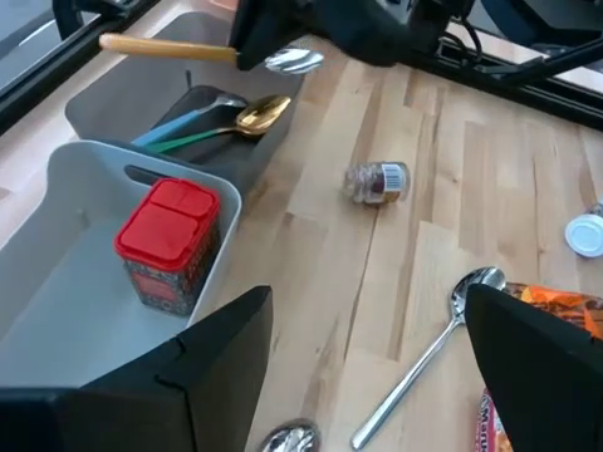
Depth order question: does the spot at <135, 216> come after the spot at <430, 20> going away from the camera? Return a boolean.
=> False
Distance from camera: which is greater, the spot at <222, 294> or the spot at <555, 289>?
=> The spot at <555, 289> is further.
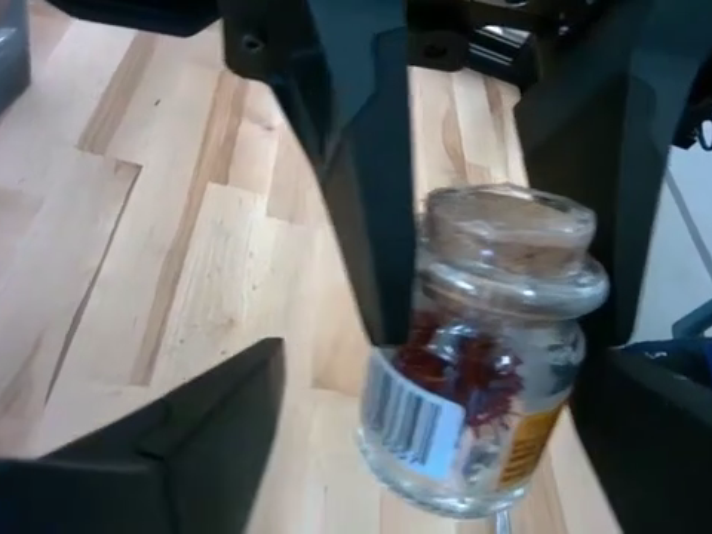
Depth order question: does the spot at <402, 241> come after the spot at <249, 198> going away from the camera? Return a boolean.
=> False
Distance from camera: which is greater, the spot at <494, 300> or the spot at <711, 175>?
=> The spot at <711, 175> is further.
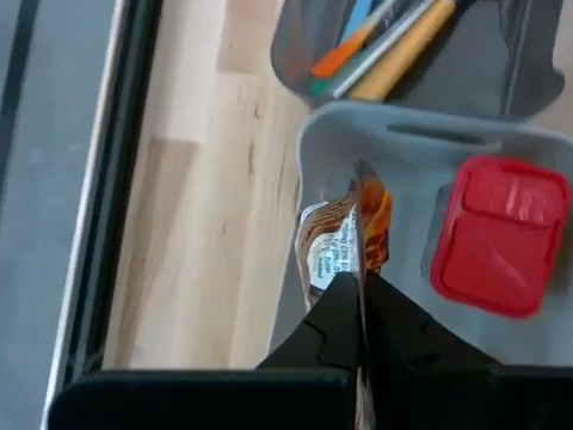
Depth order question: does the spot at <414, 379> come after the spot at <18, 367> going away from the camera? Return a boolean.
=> False
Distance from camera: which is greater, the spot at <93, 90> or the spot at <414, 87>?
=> The spot at <93, 90> is further.
